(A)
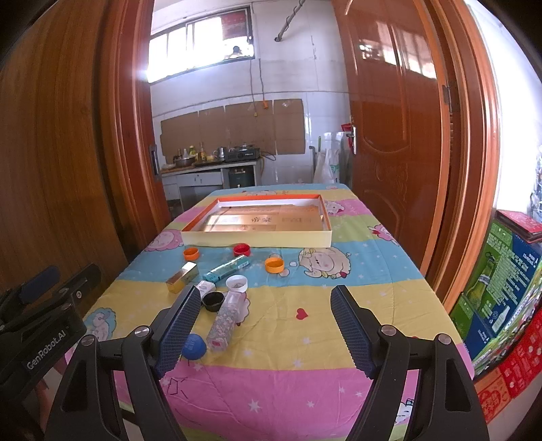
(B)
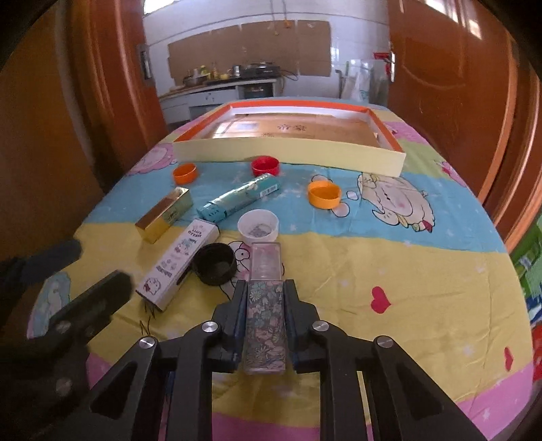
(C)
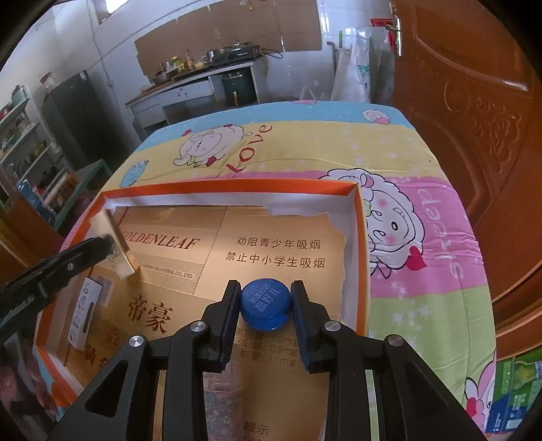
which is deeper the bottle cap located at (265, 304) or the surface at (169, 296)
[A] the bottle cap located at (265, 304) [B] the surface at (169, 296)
B
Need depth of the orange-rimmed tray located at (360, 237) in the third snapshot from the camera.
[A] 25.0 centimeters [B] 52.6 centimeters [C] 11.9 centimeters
C
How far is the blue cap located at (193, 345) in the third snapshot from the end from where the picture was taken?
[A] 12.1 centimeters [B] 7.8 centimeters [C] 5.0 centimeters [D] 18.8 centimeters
D
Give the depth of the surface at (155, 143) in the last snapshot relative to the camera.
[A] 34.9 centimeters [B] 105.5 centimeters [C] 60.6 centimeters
A
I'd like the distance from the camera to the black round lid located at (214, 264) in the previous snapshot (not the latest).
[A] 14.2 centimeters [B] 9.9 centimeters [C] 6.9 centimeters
A
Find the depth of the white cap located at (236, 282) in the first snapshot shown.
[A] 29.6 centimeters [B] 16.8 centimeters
A
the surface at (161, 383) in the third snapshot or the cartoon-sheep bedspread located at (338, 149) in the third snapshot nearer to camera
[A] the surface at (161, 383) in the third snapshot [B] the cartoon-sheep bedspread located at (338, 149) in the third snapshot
A
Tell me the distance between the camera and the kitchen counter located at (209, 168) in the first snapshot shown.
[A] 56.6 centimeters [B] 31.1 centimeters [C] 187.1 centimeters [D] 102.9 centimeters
C
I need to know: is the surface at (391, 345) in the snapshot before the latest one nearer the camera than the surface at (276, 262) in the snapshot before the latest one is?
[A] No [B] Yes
B
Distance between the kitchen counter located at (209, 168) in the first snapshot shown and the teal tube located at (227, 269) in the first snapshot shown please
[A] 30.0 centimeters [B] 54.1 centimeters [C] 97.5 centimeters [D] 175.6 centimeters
D
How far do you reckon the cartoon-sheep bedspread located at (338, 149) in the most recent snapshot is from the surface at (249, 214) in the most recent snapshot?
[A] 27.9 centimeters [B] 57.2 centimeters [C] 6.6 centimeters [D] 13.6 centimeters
D
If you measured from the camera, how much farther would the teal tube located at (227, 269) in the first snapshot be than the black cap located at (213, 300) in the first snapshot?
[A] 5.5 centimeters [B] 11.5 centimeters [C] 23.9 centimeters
A
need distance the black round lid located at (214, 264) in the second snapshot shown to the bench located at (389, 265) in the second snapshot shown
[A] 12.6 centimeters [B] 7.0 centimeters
A
